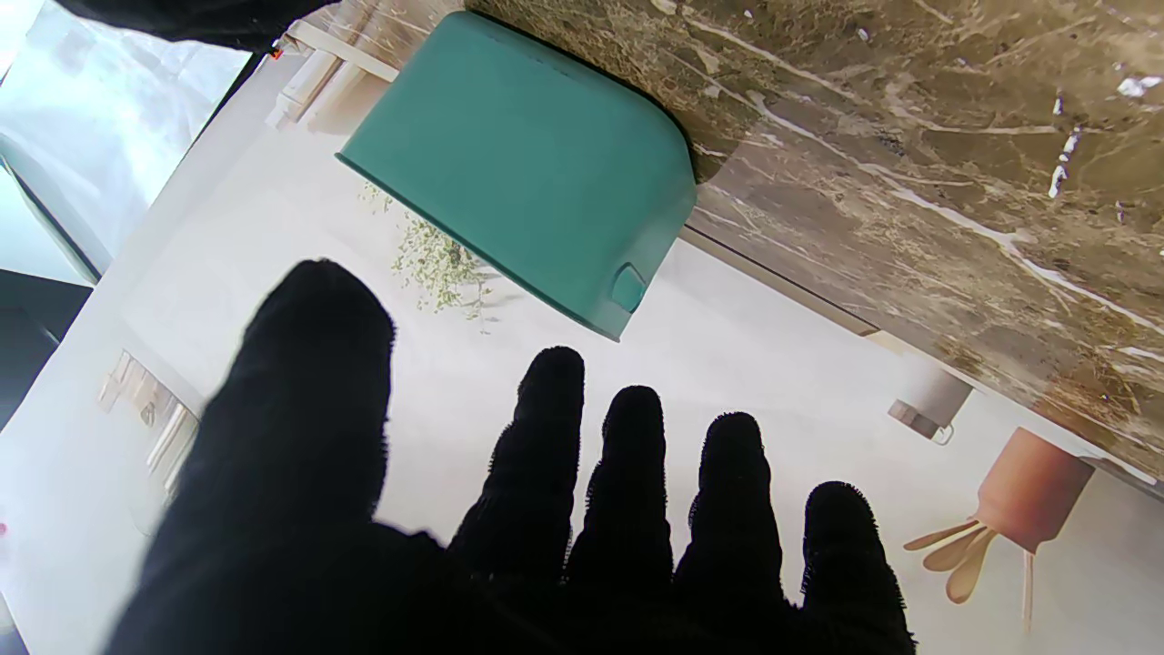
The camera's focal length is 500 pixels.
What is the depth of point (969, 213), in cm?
23.5
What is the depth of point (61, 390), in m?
0.951
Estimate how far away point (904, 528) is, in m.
0.502
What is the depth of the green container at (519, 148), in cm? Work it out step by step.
Real size ≈ 14.5 cm
Edges: (474, 252), (594, 71)
Size in the image = √((594 − 474)² + (252 − 71)²) = 217 px
Distance from the camera = focal length × real size ÷ size in the image = 500 × 14.5 ÷ 217 = 33.4 cm
